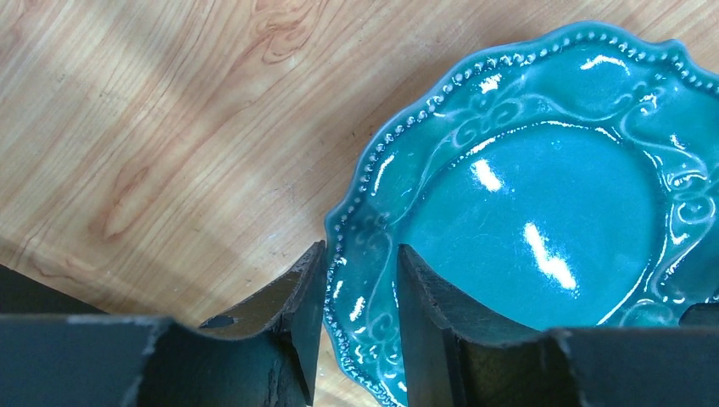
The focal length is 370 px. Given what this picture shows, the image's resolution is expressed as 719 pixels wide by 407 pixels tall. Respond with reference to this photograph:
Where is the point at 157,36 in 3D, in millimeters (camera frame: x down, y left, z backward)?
(-76, 93, -162)

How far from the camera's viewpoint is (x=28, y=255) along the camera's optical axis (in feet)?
0.634

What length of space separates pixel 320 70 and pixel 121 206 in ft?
0.405

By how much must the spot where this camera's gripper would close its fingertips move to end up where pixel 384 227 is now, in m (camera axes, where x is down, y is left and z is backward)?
(-0.009, -0.009, -0.006)

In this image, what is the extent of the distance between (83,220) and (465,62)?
7.89 inches

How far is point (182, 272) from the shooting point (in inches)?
7.89

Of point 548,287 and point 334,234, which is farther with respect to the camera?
point 548,287

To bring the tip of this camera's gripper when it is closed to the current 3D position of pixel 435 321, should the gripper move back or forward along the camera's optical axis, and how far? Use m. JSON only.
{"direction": "back", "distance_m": 0.077}

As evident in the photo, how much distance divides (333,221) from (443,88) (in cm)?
6.5

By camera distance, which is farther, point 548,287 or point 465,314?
point 548,287

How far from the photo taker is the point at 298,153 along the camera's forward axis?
0.597 feet

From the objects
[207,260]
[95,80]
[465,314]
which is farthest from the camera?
[207,260]

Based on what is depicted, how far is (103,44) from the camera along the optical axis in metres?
0.162

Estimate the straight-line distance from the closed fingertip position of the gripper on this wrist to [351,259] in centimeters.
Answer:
0.9

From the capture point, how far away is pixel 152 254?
7.72 inches

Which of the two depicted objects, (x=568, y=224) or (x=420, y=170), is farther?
(x=568, y=224)

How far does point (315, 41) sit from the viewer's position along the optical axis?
165mm

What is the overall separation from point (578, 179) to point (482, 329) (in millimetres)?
131

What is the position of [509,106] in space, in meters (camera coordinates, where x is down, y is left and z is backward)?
(-0.040, -0.057, -0.146)

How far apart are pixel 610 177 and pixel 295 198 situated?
152 millimetres

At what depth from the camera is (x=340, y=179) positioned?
0.187 meters

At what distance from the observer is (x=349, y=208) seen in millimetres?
144

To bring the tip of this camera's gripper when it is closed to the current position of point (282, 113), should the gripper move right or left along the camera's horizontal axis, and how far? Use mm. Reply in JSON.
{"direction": "left", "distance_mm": 38}

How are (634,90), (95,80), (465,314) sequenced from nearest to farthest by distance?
1. (465,314)
2. (634,90)
3. (95,80)

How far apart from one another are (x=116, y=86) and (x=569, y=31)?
193mm

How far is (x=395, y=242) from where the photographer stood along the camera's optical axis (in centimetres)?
16.4

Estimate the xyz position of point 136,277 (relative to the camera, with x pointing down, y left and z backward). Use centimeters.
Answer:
(3.9, 12.6, -20.0)
